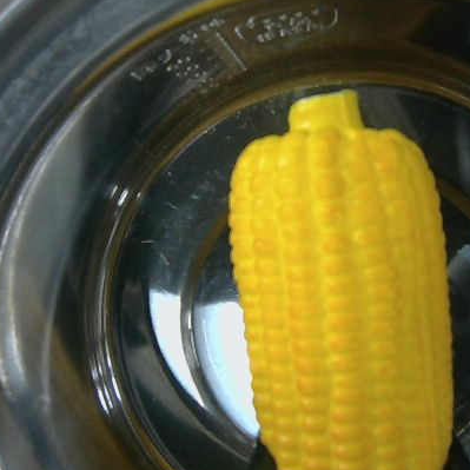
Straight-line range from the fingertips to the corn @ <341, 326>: 5.3 cm.
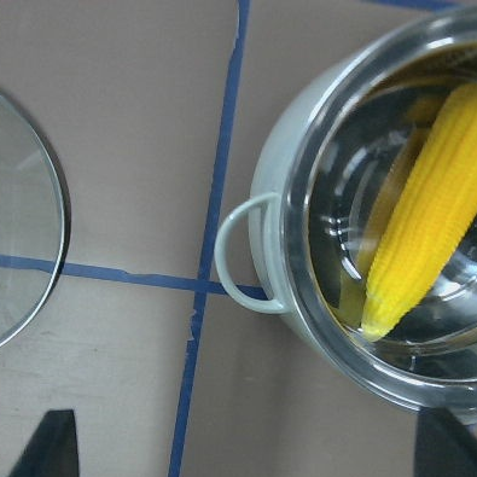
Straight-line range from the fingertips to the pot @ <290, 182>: 18.0 cm.
